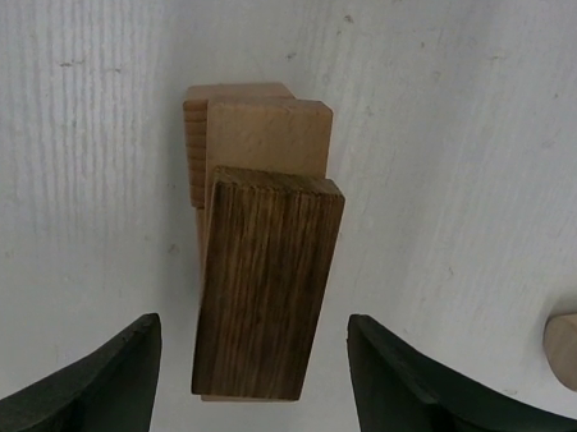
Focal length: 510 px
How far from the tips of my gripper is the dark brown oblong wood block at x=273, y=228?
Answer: Around 4.2 centimeters, I'd say.
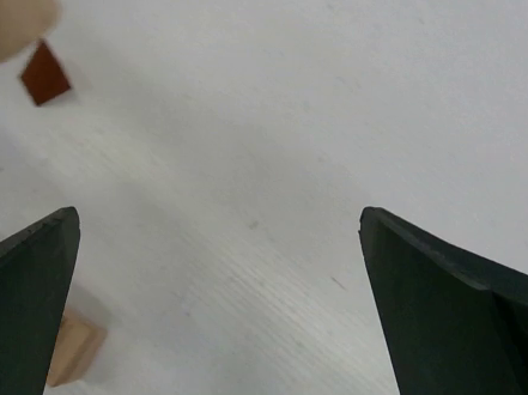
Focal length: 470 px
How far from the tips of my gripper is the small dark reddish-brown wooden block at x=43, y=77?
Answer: Around 21.8 centimeters, I'd say.
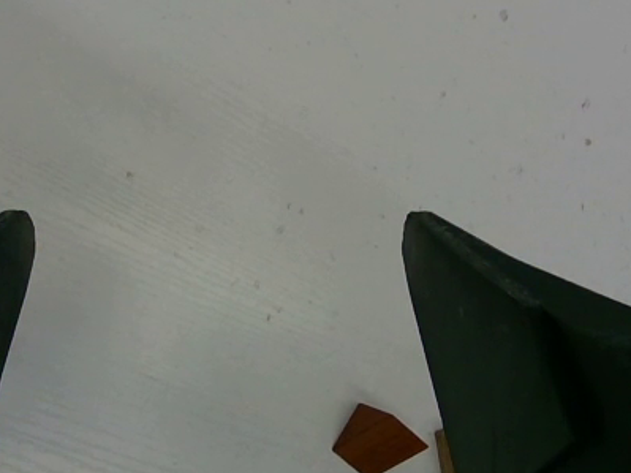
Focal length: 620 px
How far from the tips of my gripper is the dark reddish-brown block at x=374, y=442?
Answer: Around 22.7 centimeters, I'd say.
